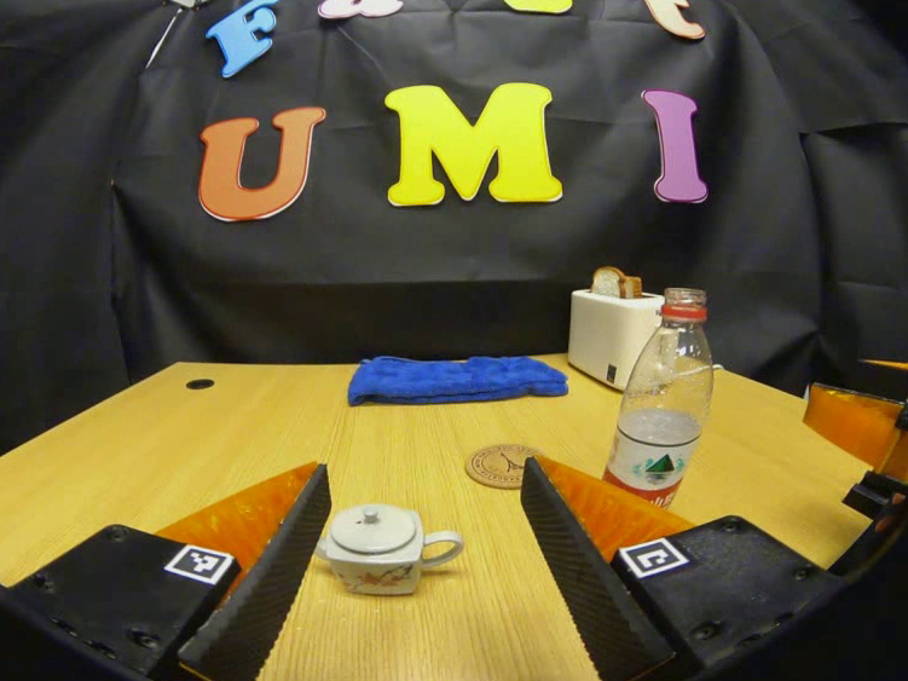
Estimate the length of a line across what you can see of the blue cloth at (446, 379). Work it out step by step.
Actual size: about 33.6 cm
Endpoints: (350, 381), (564, 377)
Apparent size = sqrt((564 - 350)^2 + (381 - 377)^2) = 214 px
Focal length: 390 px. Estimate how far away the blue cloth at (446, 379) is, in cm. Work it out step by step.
Depth = focal length * actual size / apparent size = 390 * 33.6 / 214 = 61.2 cm
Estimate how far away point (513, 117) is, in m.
0.675
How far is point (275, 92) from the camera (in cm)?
71.4
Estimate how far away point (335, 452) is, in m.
0.395
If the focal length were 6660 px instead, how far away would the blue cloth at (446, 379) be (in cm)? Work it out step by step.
Depth = focal length * actual size / apparent size = 6660 * 33.6 / 214 = 1045.7 cm
